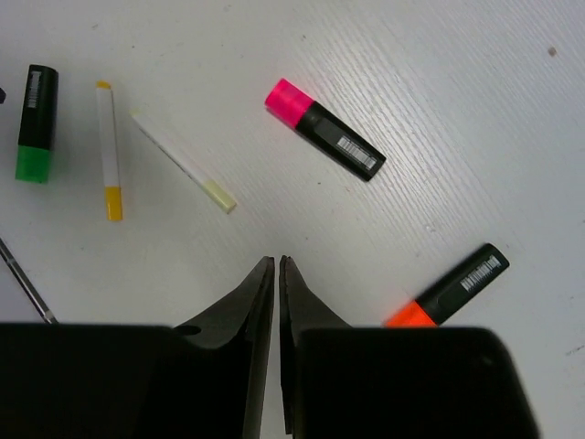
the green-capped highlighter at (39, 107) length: 104 millimeters
